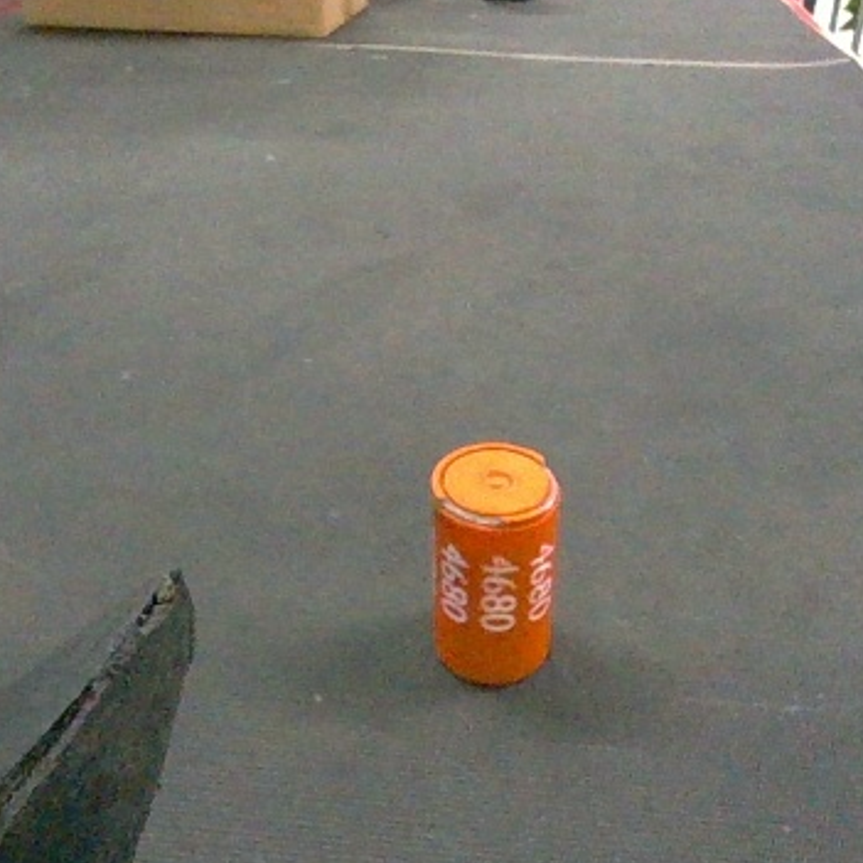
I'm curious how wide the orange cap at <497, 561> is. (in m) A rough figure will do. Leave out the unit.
0.04
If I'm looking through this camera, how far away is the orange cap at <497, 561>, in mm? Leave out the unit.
335
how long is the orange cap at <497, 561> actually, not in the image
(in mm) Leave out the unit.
91
